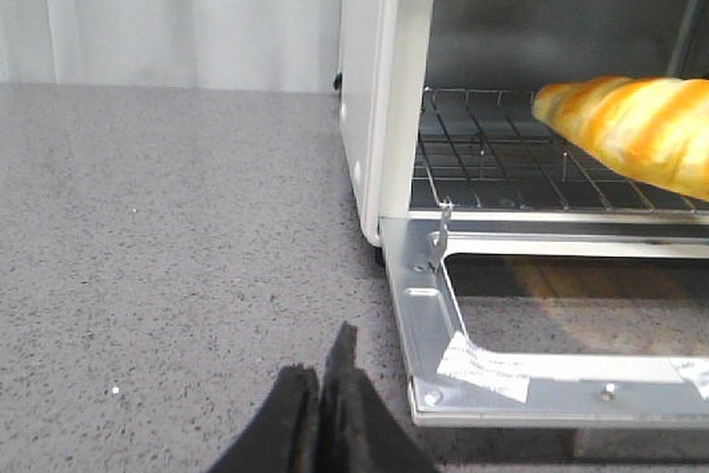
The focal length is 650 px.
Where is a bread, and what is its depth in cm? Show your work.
Position in the image: (670, 134)
Edges: (638, 180), (664, 77)
Size in pixels = √((664 - 638)² + (180 - 77)²) = 106 px
Real size ≈ 6.2 cm
Depth = focal length × real size / size in pixels = 650 × 6.2 / 106 = 38.0 cm
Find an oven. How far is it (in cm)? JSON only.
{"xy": [570, 294], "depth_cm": 40.4}
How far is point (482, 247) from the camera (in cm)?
37.8
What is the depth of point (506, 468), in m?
0.286
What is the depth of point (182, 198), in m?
0.503
